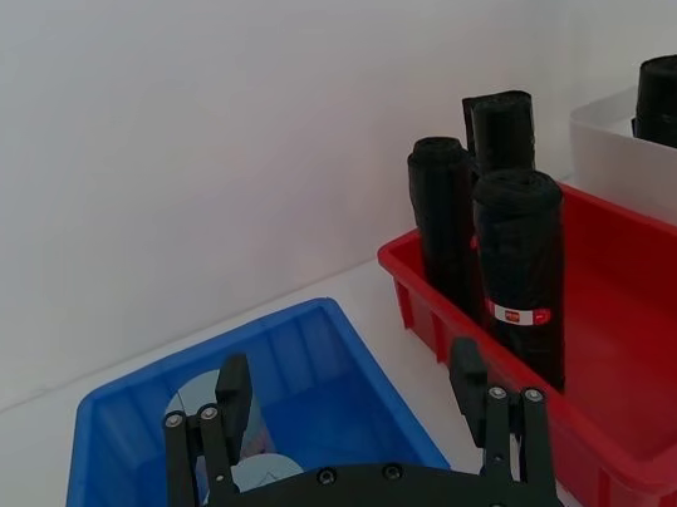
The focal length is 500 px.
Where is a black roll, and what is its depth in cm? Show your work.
Position in the image: (518, 202)
Edge pixels: (484, 281), (563, 279)
Size in pixels = √((563 − 484)² + (281 − 279)²) = 79 px
Actual size ≈ 4.0 cm
Depth = focal length × actual size ÷ size in pixels = 500 × 4.0 ÷ 79 = 25.3 cm
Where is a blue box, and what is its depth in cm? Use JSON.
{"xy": [333, 412], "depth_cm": 34.3}
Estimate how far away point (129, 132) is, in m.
0.382
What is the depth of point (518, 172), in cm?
25.6
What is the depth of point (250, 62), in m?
0.399
